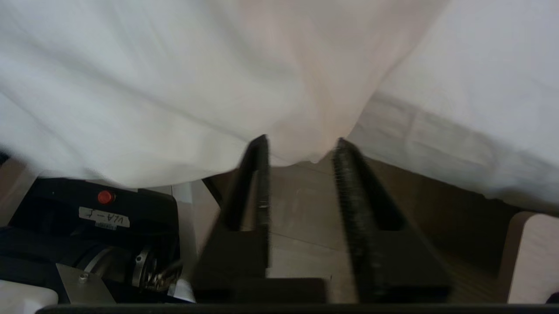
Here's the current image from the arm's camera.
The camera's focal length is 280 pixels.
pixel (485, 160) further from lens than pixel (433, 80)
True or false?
true

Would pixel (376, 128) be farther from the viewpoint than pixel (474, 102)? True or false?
true

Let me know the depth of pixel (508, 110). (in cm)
about 26.1 centimetres

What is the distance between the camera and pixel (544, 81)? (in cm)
about 25.5 centimetres

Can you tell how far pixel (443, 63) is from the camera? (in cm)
about 25.7 centimetres

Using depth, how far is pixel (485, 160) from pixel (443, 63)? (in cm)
about 12.7 centimetres

